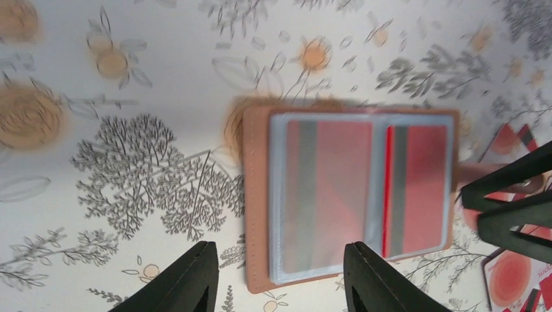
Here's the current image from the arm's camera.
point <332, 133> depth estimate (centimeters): 15.7
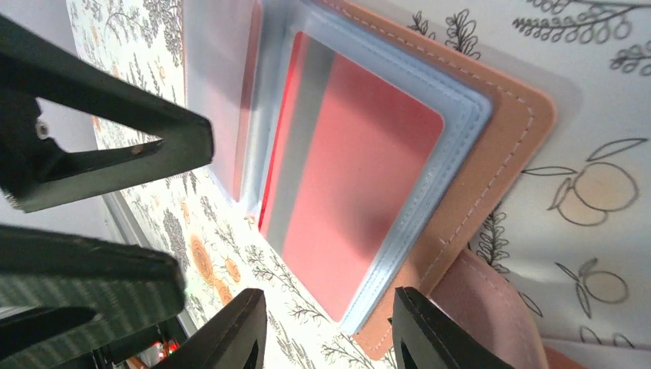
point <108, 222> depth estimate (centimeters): 60.2
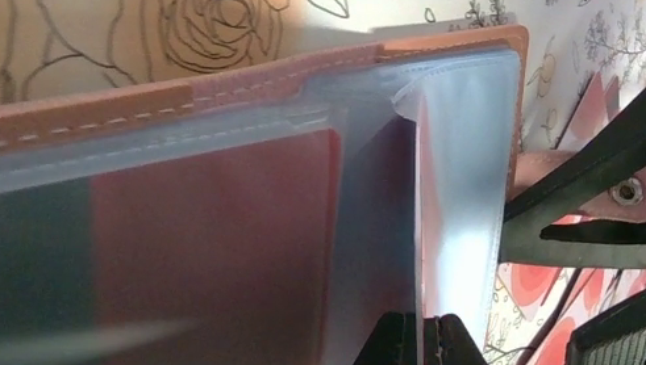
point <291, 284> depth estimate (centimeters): 10.7
